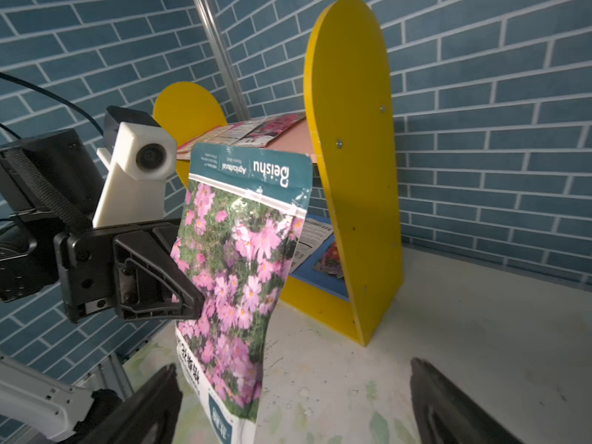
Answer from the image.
Please give distance of the surface at (x=325, y=181) from the surface at (x=210, y=411).
Answer: Approx. 26.2cm.
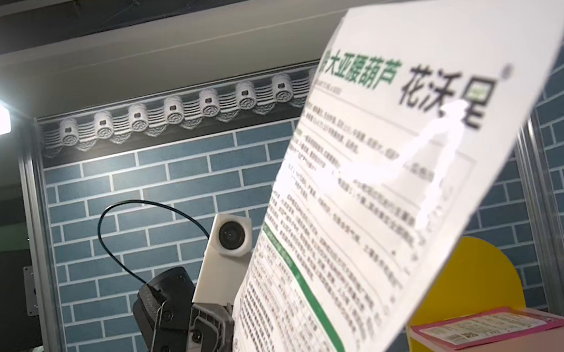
Please give distance of the surface at (x=281, y=180) from the surface at (x=362, y=170).
Answer: Approx. 8.2cm.
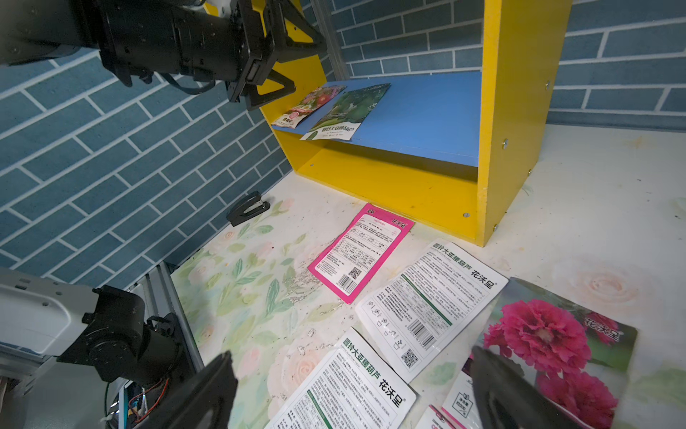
Please give distance of the surface at (x=396, y=40) from the surface at (x=630, y=234).
Answer: Approx. 58.7cm.
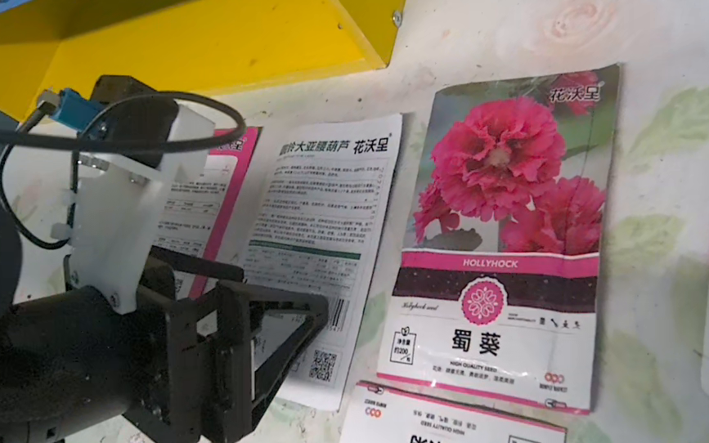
Please give distance of the surface at (x=564, y=376) from the surface at (x=679, y=309).
Answer: Approx. 5.6cm.
